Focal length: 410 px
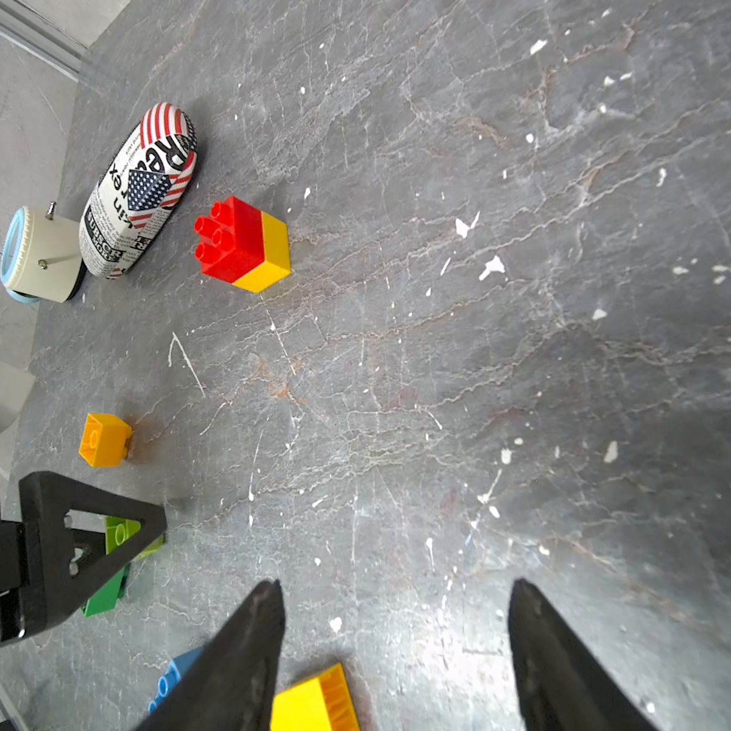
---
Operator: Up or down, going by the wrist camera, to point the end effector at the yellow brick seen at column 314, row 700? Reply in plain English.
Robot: In the picture, down.
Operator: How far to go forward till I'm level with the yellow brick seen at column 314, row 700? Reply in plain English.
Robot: The yellow brick seen at column 314, row 700: 3.5 centimeters.
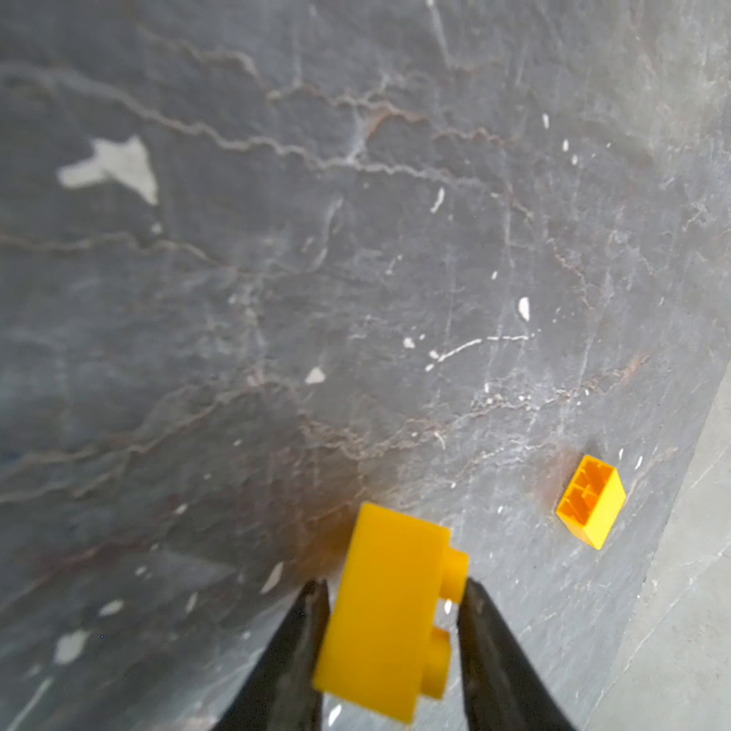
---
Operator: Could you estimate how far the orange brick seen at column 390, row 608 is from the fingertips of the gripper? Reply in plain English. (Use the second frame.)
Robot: I estimate 1.5 centimeters.
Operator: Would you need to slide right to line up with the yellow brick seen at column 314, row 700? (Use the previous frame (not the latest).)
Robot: no
